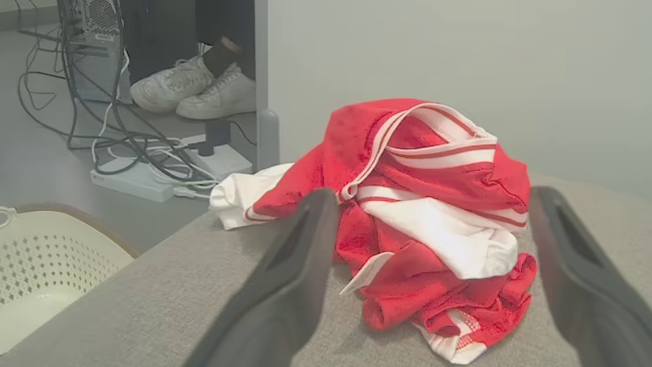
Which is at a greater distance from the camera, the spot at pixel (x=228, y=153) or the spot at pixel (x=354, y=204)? The spot at pixel (x=228, y=153) is the farther one.
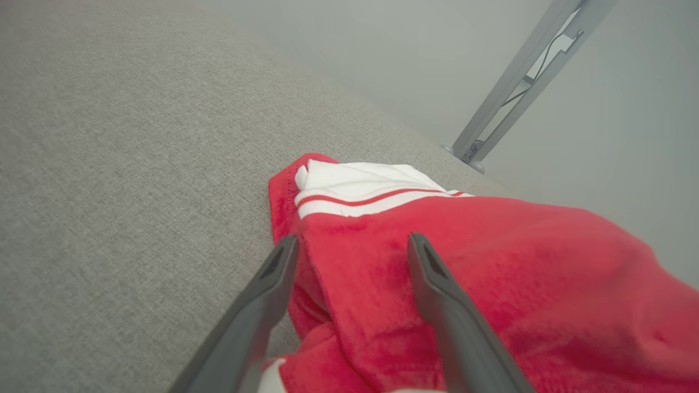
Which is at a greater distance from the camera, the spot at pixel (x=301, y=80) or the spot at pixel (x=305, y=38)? The spot at pixel (x=305, y=38) is the farther one.
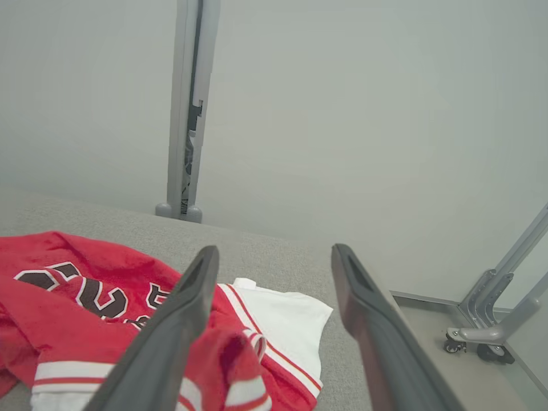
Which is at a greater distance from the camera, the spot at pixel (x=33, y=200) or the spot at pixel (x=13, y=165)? The spot at pixel (x=13, y=165) is the farther one.
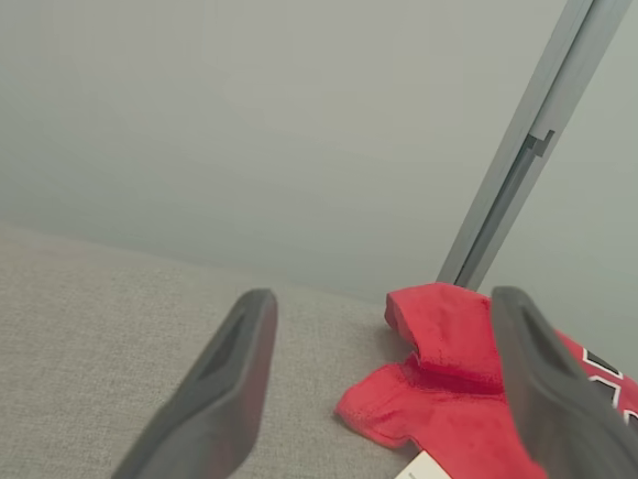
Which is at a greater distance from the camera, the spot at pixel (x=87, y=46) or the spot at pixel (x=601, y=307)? The spot at pixel (x=601, y=307) is the farther one.
